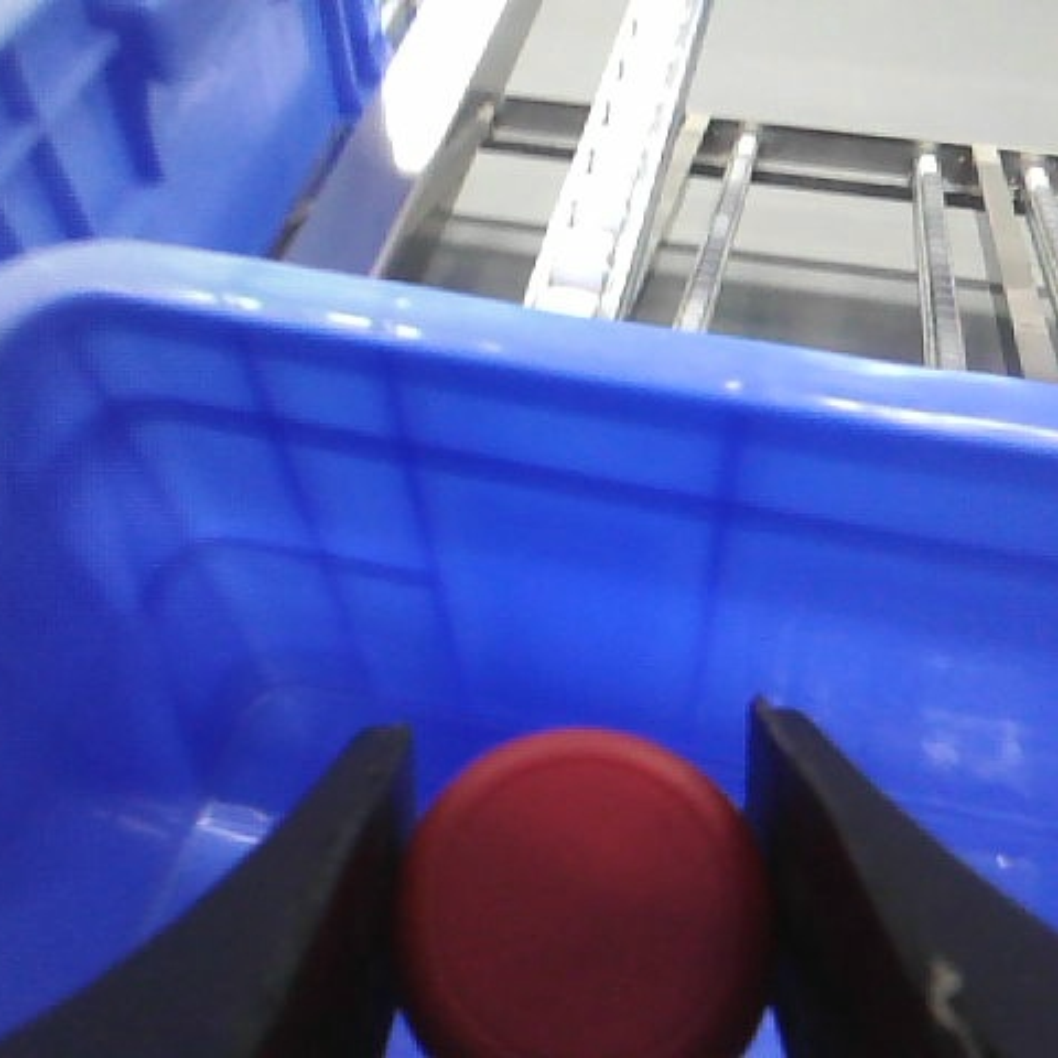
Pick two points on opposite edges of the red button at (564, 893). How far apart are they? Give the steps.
Physical size ≈ 3.3 cm
Opposite edges: (402, 893), (768, 893)
Size in pixels = 768 - 402 = 366 px
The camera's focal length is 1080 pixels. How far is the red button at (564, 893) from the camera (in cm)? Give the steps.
Distance from the camera = focal length * physical size / size in pixels = 1080 * 3.3 / 366 = 9.7 cm
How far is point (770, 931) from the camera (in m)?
0.10
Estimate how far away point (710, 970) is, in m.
0.10
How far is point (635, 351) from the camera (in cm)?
19.4
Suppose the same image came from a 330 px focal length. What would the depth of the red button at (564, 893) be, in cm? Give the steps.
Distance from the camera = focal length * physical size / size in pixels = 330 * 3.3 / 366 = 3.0 cm
